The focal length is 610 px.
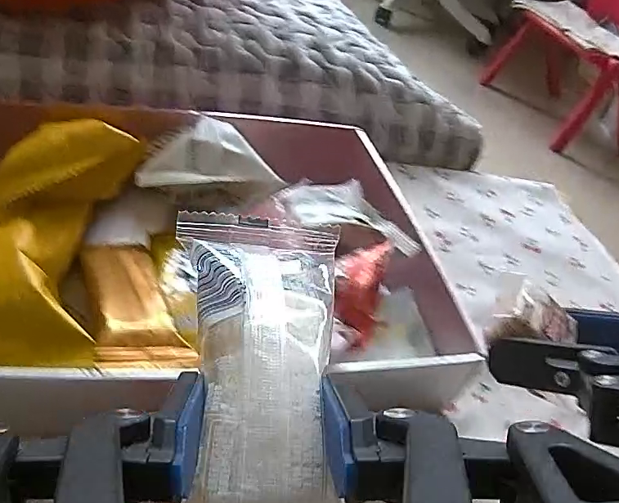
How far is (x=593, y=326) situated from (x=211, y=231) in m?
0.164

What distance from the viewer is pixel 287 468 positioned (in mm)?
131

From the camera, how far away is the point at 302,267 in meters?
0.170

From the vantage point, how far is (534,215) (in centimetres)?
48.8

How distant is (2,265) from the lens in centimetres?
22.1

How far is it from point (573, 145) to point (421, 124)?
46.81 inches

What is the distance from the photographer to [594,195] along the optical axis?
1315mm

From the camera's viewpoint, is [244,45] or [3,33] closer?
[3,33]

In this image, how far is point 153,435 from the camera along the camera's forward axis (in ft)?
0.346

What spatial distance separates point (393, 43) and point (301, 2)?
125.1 cm

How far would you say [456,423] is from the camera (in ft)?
0.993

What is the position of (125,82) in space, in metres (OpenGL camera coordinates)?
(-0.123, 0.115, -0.387)

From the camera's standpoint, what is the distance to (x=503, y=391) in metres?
0.328

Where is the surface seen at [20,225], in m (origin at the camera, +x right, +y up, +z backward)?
(-0.125, 0.011, -0.242)

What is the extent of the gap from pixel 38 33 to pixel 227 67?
0.135 meters

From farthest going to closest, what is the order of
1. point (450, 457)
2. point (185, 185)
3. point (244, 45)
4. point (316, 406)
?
point (244, 45) → point (185, 185) → point (316, 406) → point (450, 457)

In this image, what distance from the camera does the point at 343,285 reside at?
0.934ft

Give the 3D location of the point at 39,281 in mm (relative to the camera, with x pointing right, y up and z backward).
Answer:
(-105, -12, -222)

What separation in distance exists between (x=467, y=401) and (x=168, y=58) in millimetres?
293

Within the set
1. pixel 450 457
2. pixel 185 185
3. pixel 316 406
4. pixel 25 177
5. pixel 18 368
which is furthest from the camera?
pixel 185 185

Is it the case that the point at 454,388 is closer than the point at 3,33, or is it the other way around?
the point at 454,388

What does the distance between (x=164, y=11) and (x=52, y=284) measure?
25.5 centimetres

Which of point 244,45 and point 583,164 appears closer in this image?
point 244,45
